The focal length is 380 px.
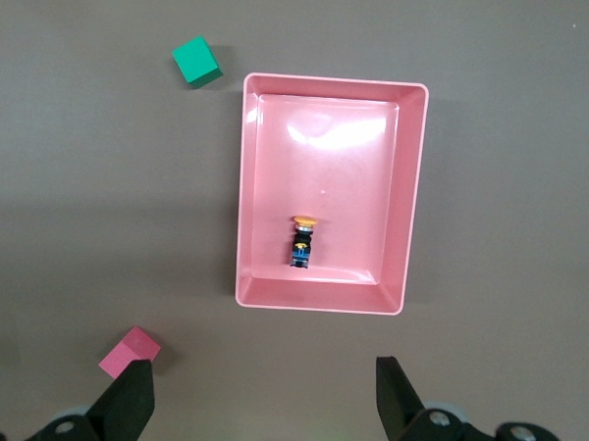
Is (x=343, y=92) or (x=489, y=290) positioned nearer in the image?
(x=343, y=92)

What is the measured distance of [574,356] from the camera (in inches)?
26.20

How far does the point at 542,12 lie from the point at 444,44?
0.148m

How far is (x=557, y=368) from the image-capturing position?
0.670 metres

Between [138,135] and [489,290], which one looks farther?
[489,290]

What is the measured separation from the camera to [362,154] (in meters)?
0.602

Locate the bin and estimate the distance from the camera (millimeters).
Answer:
(337, 80), 495 millimeters

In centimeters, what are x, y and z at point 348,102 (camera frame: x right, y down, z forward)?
(8.2, -18.2, 58.8)

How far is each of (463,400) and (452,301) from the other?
195mm

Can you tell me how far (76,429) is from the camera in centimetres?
10.1

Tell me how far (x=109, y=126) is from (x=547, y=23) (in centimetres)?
68.4

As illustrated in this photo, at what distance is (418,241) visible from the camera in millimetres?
628

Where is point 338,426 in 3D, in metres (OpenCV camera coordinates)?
(0.080, 0.381, 0.691)

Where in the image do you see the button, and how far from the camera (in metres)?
(304, 241), 0.593 metres

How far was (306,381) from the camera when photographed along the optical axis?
2.215ft

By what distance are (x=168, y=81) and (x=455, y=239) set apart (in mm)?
522

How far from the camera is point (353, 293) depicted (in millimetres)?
606

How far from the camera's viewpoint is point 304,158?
60.4 cm

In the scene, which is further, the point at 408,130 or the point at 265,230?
the point at 265,230
